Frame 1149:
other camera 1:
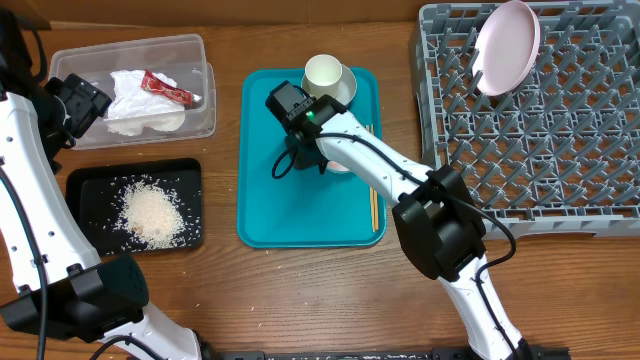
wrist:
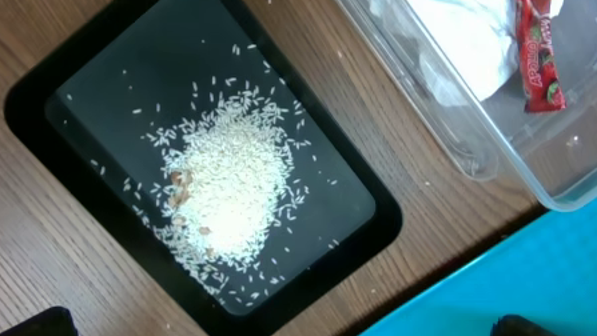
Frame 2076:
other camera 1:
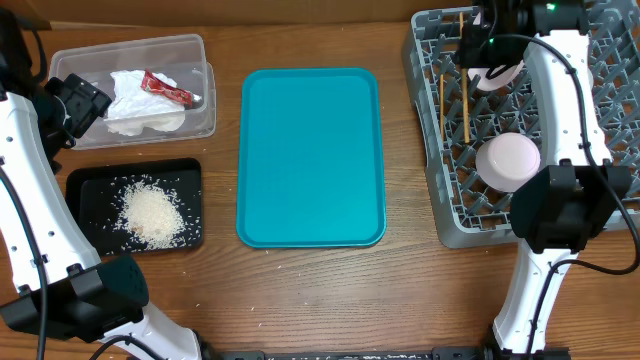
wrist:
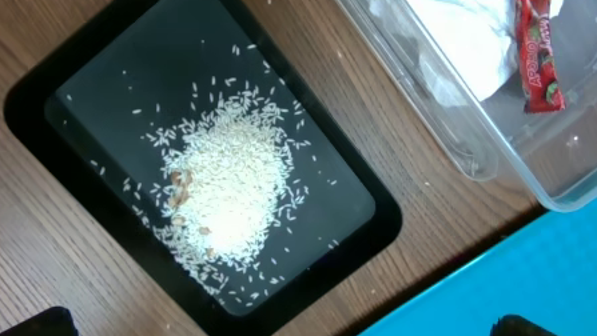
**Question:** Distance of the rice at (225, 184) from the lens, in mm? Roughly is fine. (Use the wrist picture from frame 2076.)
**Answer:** About 367 mm from the camera.

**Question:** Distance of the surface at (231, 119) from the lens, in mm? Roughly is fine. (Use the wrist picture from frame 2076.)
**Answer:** 358 mm from the camera.

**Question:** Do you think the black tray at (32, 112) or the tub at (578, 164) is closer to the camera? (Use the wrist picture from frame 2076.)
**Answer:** That's the black tray.

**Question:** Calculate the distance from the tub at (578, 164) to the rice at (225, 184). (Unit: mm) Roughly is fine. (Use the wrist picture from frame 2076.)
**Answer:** approx 318 mm

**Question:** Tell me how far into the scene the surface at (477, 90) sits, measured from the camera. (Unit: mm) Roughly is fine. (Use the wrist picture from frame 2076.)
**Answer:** I'd estimate 354 mm.

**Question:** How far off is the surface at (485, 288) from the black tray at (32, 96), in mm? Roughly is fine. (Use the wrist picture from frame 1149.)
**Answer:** Looks like 428 mm.

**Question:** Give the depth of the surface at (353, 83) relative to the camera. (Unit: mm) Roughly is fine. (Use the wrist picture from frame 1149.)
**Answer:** Maybe 363 mm.

